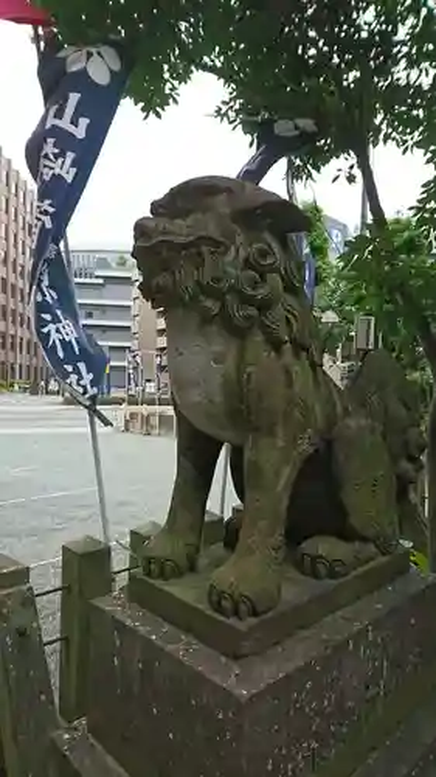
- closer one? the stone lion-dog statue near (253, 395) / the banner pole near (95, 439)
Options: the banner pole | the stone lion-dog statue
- the stone lion-dog statue
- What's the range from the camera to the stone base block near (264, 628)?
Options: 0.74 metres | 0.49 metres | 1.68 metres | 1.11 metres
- 1.68 metres
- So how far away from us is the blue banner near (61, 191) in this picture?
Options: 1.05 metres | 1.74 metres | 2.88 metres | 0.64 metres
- 2.88 metres
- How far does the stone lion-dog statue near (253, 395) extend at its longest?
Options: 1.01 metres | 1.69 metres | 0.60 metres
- 1.01 metres
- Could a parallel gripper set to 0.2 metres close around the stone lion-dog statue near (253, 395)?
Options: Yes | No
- No
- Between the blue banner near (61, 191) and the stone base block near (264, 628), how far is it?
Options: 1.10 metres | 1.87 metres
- 1.87 metres
